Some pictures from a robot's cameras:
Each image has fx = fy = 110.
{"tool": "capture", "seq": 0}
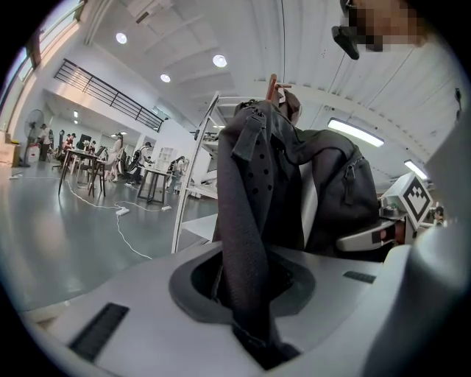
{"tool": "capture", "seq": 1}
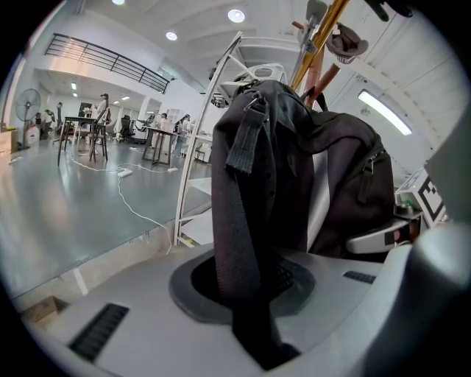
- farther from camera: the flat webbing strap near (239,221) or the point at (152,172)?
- The point at (152,172).
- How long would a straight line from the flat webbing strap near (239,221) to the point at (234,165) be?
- Approx. 4.7 cm.
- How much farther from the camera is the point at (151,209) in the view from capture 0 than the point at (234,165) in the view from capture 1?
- 182.6 cm.
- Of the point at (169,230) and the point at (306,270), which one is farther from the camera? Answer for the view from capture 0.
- The point at (169,230).
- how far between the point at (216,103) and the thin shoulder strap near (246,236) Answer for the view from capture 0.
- Approx. 127.6 cm.
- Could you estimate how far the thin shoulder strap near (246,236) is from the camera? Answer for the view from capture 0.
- Approx. 7.7 cm.
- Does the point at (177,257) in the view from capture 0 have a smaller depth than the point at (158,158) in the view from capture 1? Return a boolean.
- True
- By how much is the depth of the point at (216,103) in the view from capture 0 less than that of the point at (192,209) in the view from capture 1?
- 26.5 cm.
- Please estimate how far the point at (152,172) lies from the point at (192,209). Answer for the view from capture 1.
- Approx. 126.8 cm.
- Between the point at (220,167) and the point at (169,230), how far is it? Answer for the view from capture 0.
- Approx. 182.1 cm.
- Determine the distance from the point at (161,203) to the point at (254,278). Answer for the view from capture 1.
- Approx. 131.4 cm.
